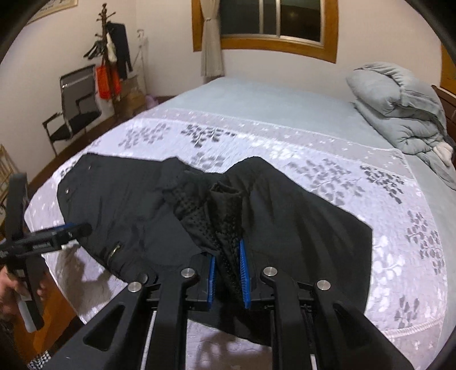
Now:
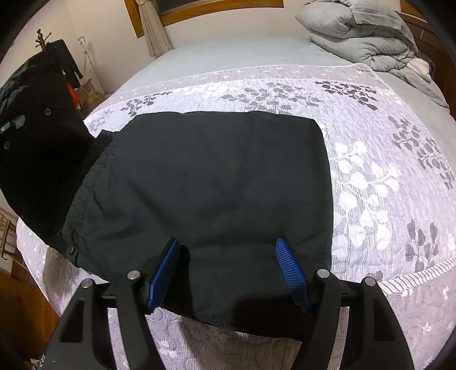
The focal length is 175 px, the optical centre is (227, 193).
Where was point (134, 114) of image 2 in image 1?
[199, 146]
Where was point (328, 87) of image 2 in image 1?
[369, 175]
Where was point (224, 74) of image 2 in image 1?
[284, 133]
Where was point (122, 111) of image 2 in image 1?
[183, 135]
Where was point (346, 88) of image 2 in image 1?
[382, 177]
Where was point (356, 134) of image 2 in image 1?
[383, 229]
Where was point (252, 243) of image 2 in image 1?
hidden
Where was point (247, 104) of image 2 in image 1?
[311, 181]
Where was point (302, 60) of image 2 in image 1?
[349, 133]
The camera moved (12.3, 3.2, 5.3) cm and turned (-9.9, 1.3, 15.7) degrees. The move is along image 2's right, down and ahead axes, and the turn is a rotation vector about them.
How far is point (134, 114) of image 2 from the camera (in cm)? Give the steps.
Same point in image 1: (199, 146)
Lens distortion: too large to triangulate
Depth by eye ≈ 40.0 cm
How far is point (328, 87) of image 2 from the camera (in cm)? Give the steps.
Same point in image 1: (369, 175)
Lens distortion: too large to triangulate
Depth by eye ≈ 32.1 cm
